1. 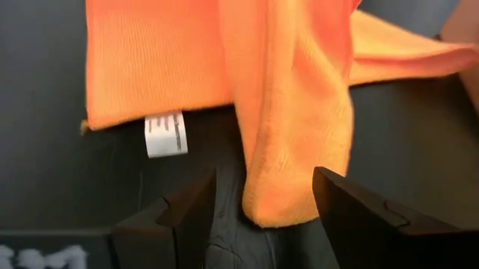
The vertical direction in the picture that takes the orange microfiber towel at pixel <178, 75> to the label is down.
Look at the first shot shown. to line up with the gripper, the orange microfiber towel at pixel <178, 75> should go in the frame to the right.
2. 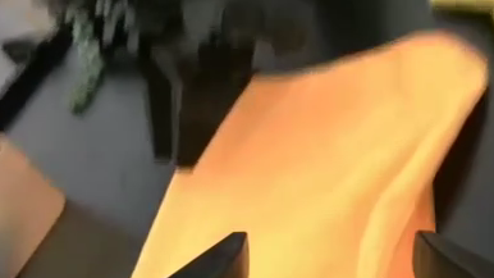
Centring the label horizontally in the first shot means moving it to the right.
